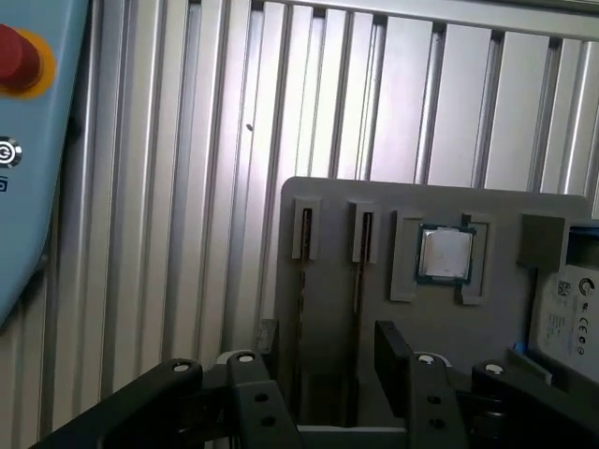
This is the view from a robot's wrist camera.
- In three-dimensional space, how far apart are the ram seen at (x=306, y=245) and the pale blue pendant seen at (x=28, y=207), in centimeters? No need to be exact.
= 16
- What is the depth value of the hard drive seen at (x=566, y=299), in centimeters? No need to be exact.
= 21
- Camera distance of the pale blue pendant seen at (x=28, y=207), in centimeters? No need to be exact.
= 21
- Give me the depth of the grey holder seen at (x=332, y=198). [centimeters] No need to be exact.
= 24
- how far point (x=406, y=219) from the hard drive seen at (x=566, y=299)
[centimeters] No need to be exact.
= 10
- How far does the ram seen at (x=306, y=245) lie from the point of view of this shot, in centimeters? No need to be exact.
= 22
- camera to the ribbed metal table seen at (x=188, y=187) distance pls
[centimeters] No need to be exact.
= 24
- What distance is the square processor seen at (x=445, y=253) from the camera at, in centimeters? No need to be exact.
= 23
